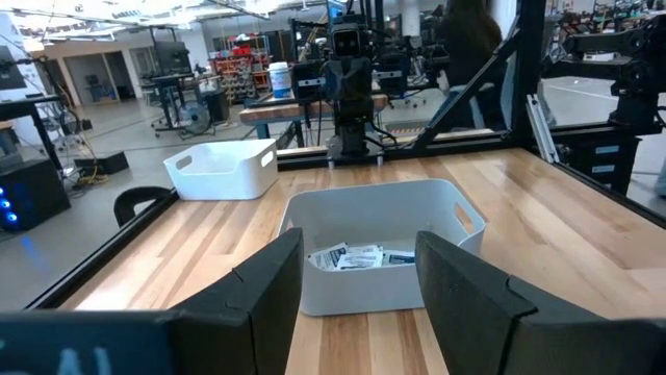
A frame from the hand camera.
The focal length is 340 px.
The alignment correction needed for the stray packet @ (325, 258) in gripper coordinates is 2.4 cm left and 16.5 cm down.
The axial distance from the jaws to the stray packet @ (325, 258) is 26.5 cm.
